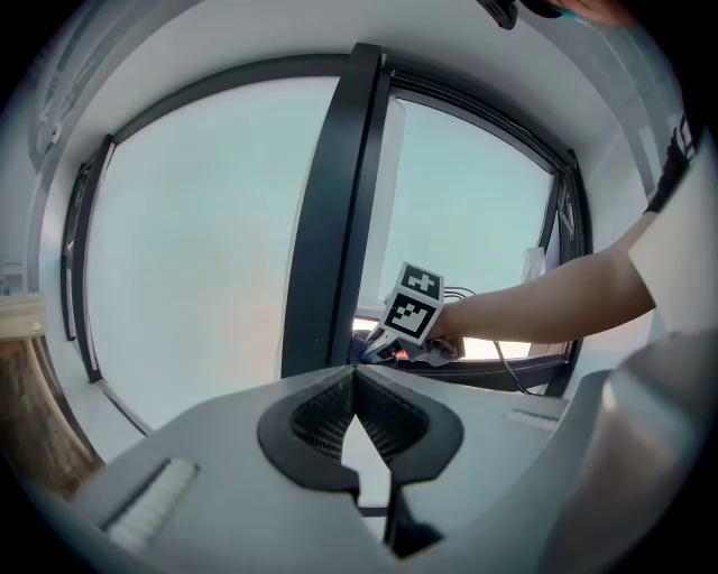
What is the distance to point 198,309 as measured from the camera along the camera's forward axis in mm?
418

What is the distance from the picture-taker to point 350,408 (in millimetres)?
96

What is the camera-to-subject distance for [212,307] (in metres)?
0.417

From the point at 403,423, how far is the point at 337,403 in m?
0.038

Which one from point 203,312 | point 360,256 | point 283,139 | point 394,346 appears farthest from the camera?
point 203,312

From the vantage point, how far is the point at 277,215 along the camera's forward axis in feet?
1.256

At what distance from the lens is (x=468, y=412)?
51 mm

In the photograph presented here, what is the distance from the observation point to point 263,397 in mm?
64

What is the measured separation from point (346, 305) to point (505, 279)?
719 millimetres

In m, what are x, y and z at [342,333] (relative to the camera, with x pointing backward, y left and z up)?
(-0.287, 0.023, -0.085)

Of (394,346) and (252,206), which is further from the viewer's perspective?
(252,206)

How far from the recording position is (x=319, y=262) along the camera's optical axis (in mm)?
256

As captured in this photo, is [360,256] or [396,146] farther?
[396,146]

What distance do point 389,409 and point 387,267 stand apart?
529mm

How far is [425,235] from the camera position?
538 millimetres

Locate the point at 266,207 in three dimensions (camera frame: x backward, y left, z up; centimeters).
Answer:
(-37.9, 22.6, 19.5)

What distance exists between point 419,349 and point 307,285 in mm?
191

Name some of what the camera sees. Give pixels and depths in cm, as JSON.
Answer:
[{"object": "post", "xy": [331, 223], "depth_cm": 25.3}]
